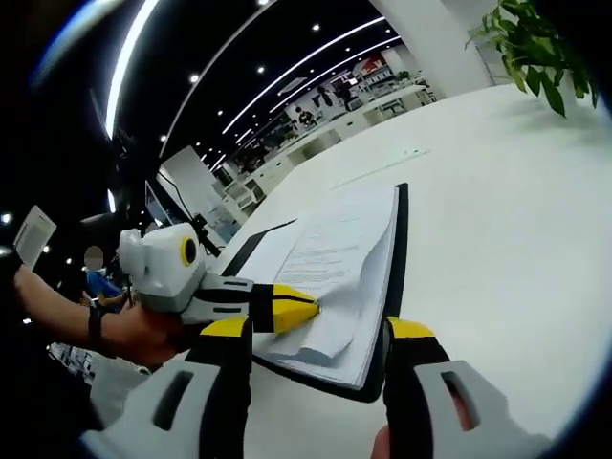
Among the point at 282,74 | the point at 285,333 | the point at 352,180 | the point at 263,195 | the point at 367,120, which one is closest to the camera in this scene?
the point at 285,333

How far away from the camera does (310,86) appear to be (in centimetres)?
473.7

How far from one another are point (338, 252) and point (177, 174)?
4.805 meters

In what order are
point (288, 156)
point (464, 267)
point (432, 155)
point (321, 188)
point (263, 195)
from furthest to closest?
1. point (263, 195)
2. point (288, 156)
3. point (321, 188)
4. point (432, 155)
5. point (464, 267)

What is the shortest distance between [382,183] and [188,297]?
37.0 cm

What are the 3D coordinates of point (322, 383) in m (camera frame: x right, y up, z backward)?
(0.008, -0.136, -0.147)

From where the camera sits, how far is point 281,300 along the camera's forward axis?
18.7cm

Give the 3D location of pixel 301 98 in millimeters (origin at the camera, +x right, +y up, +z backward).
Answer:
(-344, 3943, -4895)

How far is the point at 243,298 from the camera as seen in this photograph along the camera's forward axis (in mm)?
190

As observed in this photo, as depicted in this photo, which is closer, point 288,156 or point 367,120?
point 367,120

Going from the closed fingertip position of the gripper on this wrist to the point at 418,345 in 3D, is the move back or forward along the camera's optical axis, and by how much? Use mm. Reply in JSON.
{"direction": "back", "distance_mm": 55}

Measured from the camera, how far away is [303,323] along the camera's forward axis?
0.207 m

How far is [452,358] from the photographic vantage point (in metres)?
0.101

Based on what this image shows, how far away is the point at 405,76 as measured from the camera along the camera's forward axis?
11.955 feet

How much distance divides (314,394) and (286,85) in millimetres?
6424

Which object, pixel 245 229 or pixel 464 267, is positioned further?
pixel 245 229

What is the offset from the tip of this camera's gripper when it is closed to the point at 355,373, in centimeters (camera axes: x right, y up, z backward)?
(3.0, -5.1, -0.7)

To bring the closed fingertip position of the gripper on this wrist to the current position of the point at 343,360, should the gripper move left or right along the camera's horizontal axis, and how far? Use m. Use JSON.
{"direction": "right", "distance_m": 0.022}

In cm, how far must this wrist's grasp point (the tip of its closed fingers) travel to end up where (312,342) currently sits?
7.1

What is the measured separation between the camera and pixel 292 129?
5025 mm

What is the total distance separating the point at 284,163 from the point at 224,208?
203.7 centimetres

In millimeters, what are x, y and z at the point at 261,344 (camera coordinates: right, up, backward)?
(-65, -139, -221)

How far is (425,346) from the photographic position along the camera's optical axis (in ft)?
0.223

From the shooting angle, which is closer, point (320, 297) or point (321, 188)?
point (320, 297)

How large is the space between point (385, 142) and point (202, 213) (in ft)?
13.705

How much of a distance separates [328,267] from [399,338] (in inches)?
7.33

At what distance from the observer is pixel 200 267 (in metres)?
0.185
